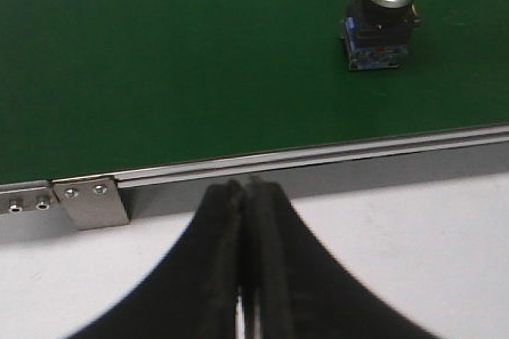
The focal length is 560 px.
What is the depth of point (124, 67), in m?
0.35
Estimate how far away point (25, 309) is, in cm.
34.0
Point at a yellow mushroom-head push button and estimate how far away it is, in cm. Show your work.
Pixel: (380, 21)
Edges: (352, 0), (419, 20)
Apparent size = sqrt((419 - 352)**2 + (20 - 0)**2) = 70 px
Physical size ~ 4.0 cm
Depth = focal length * physical size / apparent size = 560 * 4.0 / 70 = 32.0 cm
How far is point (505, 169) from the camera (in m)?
0.39
